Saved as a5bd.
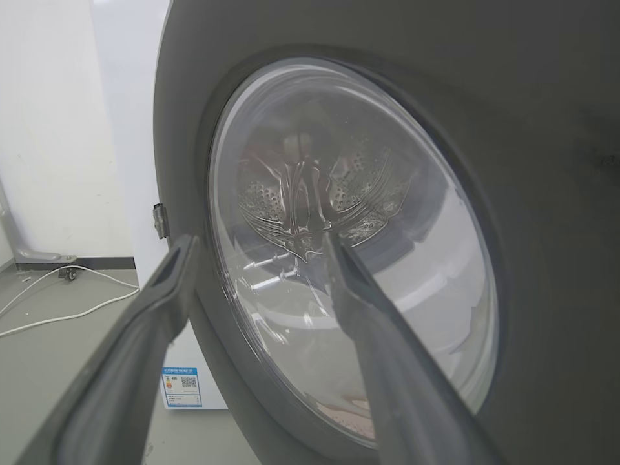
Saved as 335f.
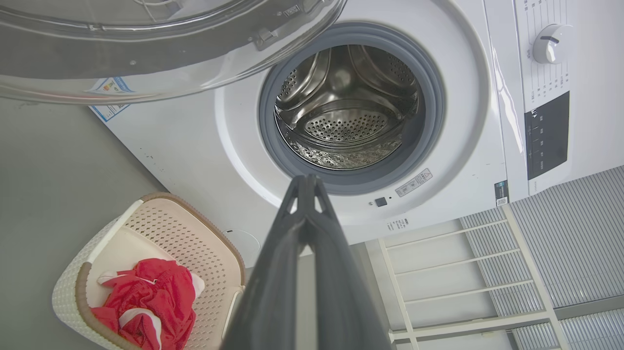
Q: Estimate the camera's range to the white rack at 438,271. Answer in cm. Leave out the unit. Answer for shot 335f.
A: 168.0
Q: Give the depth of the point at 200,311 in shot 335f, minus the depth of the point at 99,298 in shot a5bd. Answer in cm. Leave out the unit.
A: -44.4
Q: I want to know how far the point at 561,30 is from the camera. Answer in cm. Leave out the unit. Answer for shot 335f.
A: 33.1
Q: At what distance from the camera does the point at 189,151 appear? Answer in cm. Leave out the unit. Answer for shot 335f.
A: 51.6
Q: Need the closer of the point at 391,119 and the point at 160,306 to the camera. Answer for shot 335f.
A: point at 160,306
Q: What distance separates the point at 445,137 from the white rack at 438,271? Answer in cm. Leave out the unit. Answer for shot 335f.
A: 160.0
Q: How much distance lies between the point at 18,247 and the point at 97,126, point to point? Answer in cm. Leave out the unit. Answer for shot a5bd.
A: 56.2
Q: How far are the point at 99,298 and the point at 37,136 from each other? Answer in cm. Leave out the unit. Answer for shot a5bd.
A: 55.6
